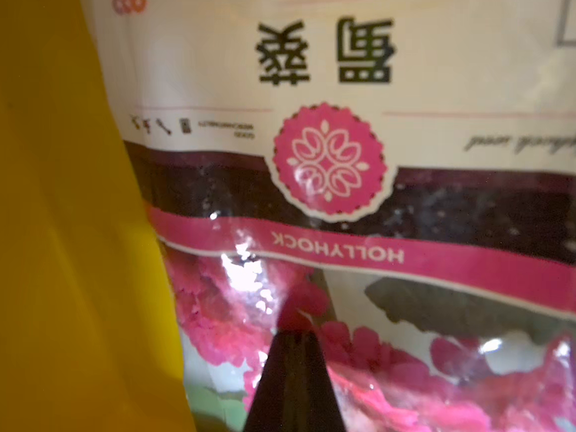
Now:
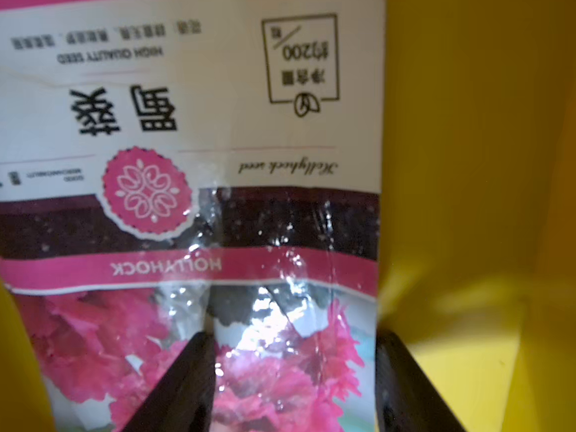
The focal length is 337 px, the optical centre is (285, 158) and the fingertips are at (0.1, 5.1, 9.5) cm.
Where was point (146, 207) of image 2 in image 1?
[320, 182]
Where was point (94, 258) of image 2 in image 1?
[255, 223]
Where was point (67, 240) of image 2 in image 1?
[229, 200]
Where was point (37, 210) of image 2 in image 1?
[203, 163]
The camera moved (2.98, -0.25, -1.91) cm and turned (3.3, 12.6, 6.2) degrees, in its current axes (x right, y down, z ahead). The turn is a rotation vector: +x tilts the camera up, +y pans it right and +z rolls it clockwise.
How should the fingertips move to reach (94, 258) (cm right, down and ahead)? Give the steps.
Same point in image 1: (255, 223)
Lens distortion: small
With the camera's turn undone = (255, 223) rotated by (-3.3, -12.6, -6.2) degrees = (186, 254)
Disparity in x = 186 - 94 = 92 px
Pixels from centre = 186 - 285 = -99 px
Depth = (focal length * move right - pixels from centre * move ahead) / disparity = (337 * 2.98 - (-99) * (-1.91)) / 92 = (1004.26 - 189.09) / 92 = 815.17 / 92 = 8.9 cm
Right of the camera: about -5.0 cm
Down from the camera: about 2.4 cm
From the fingertips = (right, down, depth) - fingertips = (-5.0, 2.4, 8.9) - (0.1, 5.1, 9.5) = (-5.1, -2.7, -0.6) cm
Between the fingers? no
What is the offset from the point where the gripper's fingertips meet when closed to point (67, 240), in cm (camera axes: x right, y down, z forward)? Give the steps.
Same point in image 1: (229, 200)
Lens distortion: small
With the camera's turn undone = (229, 200) rotated by (-3.3, -12.6, -6.2) degrees = (154, 234)
Disparity in x = 154 - 67 = 87 px
Pixels from centre = 154 - 285 = -131 px
Depth = (focal length * move right - pixels from centre * move ahead) / disparity = (337 * 2.98 - (-131) * (-1.91)) / 87 = (1004.26 - 250.21) / 87 = 754.05 / 87 = 8.7 cm
Right of the camera = (x - centre x) * depth / focal length = (67 - 285) * 8.7 / 337 = -5.6 cm
Down from the camera = (y - centre y) * depth / focal length = (240 - 158) * 8.7 / 337 = 2.1 cm
From the fingertips = (right, down, depth) - fingertips = (-5.6, 2.1, 8.7) - (0.1, 5.1, 9.5) = (-5.7, -3.0, -0.8) cm
Between the fingers? no
